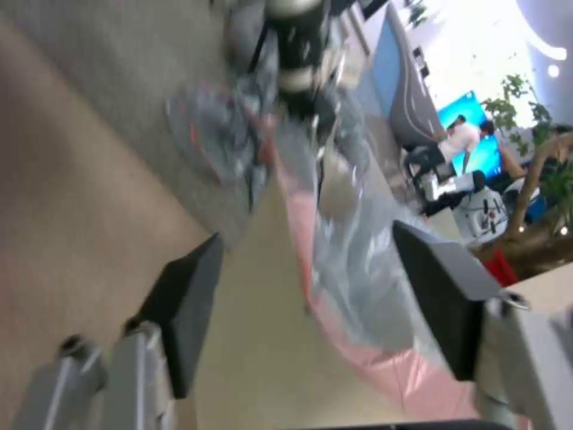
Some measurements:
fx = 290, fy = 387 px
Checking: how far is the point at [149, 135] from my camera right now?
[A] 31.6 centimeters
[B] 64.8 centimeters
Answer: B
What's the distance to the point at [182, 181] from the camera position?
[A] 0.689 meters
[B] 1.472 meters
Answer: A
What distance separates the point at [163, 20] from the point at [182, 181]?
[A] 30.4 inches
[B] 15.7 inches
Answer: B
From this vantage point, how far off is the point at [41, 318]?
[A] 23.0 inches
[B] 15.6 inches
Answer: B
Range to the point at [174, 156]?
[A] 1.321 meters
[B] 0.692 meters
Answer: B
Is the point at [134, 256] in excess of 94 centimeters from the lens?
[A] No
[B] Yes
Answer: A
